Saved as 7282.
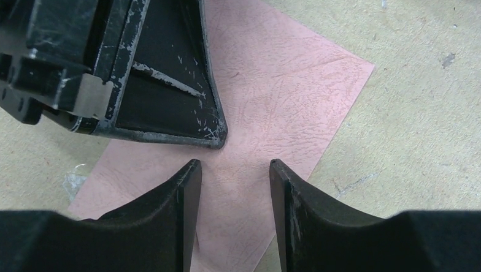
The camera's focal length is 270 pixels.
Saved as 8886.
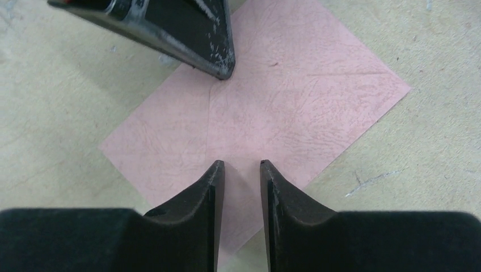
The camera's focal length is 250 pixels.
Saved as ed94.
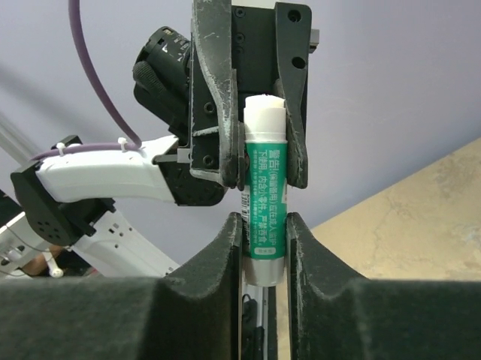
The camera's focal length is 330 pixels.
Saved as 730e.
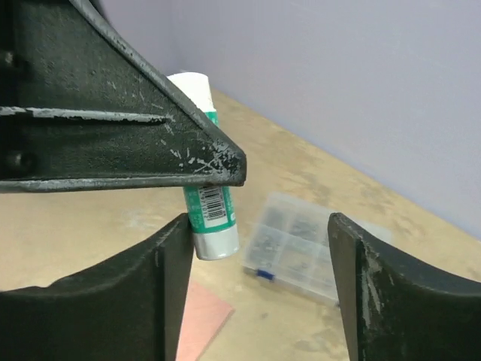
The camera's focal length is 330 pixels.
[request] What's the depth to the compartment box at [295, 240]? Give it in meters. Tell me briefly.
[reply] Somewhere near 0.473 metres.
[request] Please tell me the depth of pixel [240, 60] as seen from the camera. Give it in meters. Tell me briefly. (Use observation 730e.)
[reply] Pixel [240, 60] sits about 0.675 metres away.
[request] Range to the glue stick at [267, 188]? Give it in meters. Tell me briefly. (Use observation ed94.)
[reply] Roughly 0.131 metres.
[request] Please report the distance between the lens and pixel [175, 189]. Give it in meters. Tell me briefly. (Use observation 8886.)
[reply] Pixel [175, 189] sits about 0.157 metres away.
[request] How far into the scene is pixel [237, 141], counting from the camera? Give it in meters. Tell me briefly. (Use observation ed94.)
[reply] Looks like 0.128 metres.
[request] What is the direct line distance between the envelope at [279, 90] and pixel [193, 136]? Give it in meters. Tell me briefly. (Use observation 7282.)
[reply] 0.061 metres or so.
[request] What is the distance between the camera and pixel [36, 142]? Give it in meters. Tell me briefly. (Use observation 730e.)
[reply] 0.110 metres from the camera.
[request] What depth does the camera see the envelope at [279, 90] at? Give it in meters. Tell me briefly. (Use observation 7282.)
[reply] Around 0.157 metres.
